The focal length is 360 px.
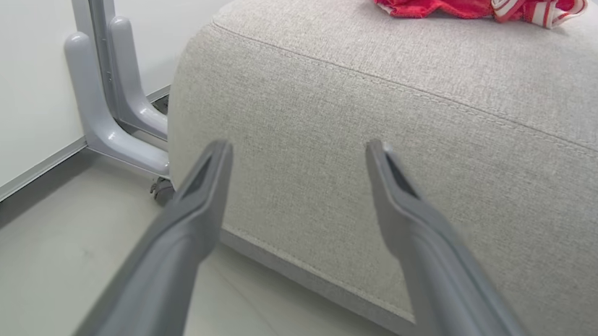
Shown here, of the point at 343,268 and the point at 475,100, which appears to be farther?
the point at 343,268

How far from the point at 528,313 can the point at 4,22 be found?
23.31 inches

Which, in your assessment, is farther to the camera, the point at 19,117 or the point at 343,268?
the point at 19,117

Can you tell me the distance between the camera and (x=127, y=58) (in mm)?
567

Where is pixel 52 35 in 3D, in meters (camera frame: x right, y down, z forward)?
(-0.318, -0.170, 0.438)

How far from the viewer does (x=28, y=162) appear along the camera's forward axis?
48.5cm

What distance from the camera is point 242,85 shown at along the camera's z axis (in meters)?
0.309

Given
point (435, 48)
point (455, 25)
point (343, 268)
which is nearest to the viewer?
point (435, 48)

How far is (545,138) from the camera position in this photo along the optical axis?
23.7cm

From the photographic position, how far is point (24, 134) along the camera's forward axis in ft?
1.519

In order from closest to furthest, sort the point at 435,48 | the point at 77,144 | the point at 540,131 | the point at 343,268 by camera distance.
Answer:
1. the point at 540,131
2. the point at 435,48
3. the point at 343,268
4. the point at 77,144

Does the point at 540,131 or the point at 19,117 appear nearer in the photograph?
the point at 540,131

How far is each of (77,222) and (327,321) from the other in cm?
38.6

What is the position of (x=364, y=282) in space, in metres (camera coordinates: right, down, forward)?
(0.064, 0.110, 0.355)

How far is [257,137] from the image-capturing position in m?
0.318

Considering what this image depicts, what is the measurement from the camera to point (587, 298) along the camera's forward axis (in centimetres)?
25.5

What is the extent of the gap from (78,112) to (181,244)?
556 mm

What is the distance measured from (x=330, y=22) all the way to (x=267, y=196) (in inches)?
6.93

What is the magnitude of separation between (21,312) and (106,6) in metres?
0.414

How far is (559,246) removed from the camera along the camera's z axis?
9.72 inches

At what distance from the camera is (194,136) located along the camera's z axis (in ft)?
1.185

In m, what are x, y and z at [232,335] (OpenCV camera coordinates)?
(-0.079, 0.199, 0.448)

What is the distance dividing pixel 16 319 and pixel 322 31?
18.58 inches
